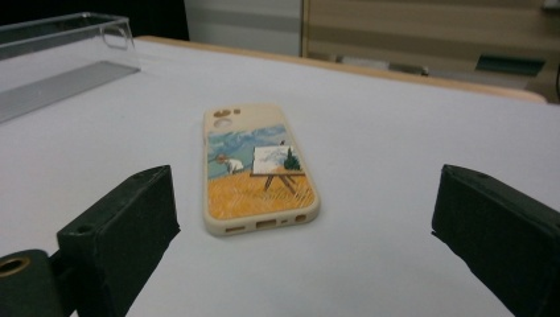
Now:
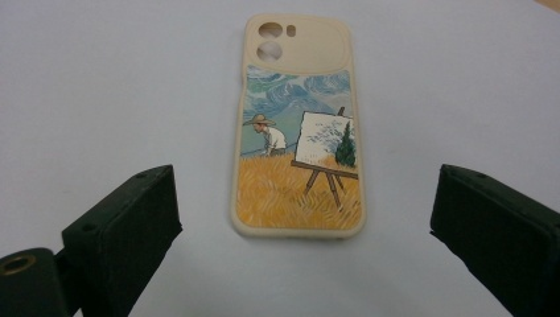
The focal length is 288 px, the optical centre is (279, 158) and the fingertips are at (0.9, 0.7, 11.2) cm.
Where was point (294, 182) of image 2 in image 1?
[254, 186]
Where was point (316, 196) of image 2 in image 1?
[274, 190]
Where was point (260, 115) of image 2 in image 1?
[221, 154]
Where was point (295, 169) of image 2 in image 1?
[253, 178]
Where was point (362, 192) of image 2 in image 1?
[311, 183]
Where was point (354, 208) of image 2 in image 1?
[307, 193]
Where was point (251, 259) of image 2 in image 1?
[228, 252]
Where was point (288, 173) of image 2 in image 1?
[249, 181]
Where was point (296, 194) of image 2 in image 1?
[257, 192]
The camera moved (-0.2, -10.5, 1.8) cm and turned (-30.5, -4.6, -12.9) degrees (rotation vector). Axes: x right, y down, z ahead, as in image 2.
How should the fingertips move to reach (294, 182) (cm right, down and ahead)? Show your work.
Same point in image 1: (254, 186)
Lens distortion: small
Corrected for the turn = (254, 186) rotated by (30.5, 4.6, 12.9) degrees = (289, 21)
Parallax in y = 21 - 182 = -161 px
Pixels from centre = 21 - 158 = -137 px
Depth = (focal length × move down - pixels from centre × move ahead) / parallax = (288 × (-10.5) - (-137) × 1.8) / (-161) = (-3024 - (-246.6)) / (-161) = -2777.4 / (-161) = 17.3 cm
Right of the camera = (x - centre x) × depth / focal length = (294 - 279) × 17.3 / 288 = 0.9 cm
Down from the camera = (y - centre y) × depth / focal length = (182 - 158) × 17.3 / 288 = 1.4 cm
From the fingertips = (right, down, depth) - fingertips = (0.9, 1.4, 17.3) - (0.9, 0.7, 11.2) = (0.0, 0.7, 6.1) cm
Between the fingers? no
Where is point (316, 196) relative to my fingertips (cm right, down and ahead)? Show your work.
Same point in image 1: (274, 190)
Lens distortion: small
Corrected for the turn = (274, 190) rotated by (30.5, 4.6, 12.9) degrees = (309, 31)
Parallax in y = 31 - 196 = -165 px
Pixels from centre = 31 - 158 = -127 px
Depth = (focal length × move down - pixels from centre × move ahead) / parallax = (288 × (-10.5) - (-127) × 1.8) / (-165) = (-3024 - (-228.6)) / (-165) = -2795.4 / (-165) = 16.9 cm
Right of the camera = (x - centre x) × depth / focal length = (316 - 279) × 16.9 / 288 = 2.2 cm
Down from the camera = (y - centre y) × depth / focal length = (196 - 158) × 16.9 / 288 = 2.2 cm
From the fingertips = (right, down, depth) - fingertips = (2.2, 2.2, 16.9) - (0.9, 0.7, 11.2) = (1.3, 1.5, 5.7) cm
Between the fingers? no
